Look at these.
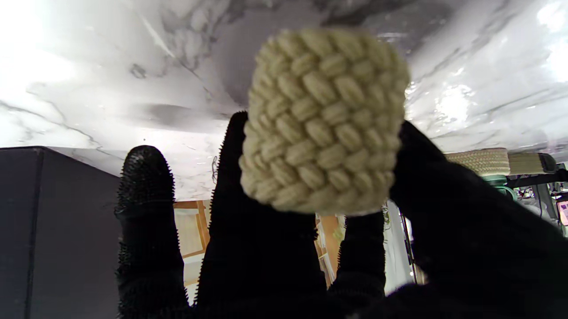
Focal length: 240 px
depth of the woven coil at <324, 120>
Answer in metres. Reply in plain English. I'd estimate 0.063 metres.
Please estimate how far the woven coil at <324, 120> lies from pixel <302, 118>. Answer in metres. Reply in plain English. Close to 0.006 metres.
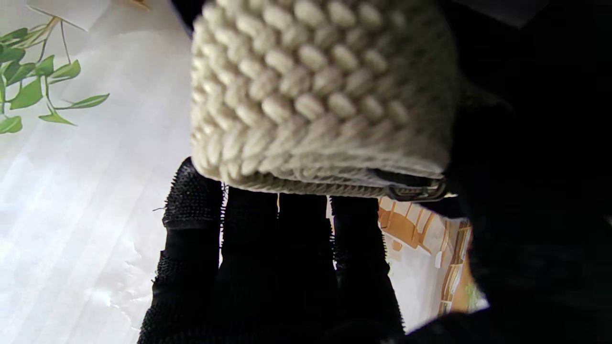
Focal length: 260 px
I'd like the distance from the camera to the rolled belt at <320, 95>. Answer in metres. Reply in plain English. I'd say 0.051 metres.
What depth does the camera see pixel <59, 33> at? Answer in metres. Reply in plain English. Its depth is about 0.308 metres.
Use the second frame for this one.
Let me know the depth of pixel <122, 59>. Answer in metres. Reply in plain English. Approximately 0.332 metres.
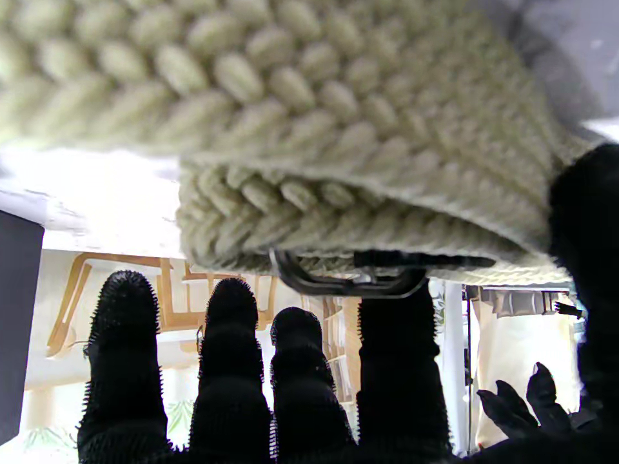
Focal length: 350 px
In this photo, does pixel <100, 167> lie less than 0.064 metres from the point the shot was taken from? no
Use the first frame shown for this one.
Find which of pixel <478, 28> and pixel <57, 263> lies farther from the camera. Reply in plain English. Pixel <57, 263>, it's more distant.
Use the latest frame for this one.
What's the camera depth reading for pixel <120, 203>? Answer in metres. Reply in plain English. 0.185 metres or so.
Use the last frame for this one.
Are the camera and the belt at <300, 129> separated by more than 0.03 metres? yes
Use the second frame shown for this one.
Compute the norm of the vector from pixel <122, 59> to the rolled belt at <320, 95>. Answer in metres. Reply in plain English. Roughly 0.387 metres in a straight line.
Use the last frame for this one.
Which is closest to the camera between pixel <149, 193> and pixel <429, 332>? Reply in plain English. It's pixel <429, 332>.
